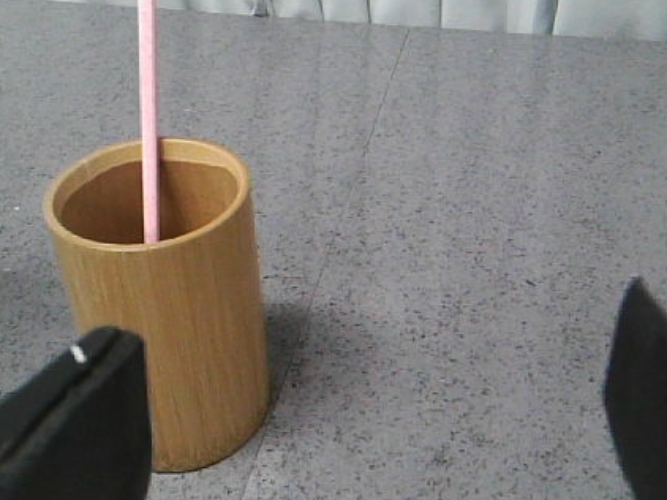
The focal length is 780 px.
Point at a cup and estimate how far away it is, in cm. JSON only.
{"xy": [184, 291], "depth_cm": 30.3}
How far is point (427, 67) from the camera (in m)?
0.700
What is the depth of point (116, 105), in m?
0.649
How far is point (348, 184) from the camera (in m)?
0.548
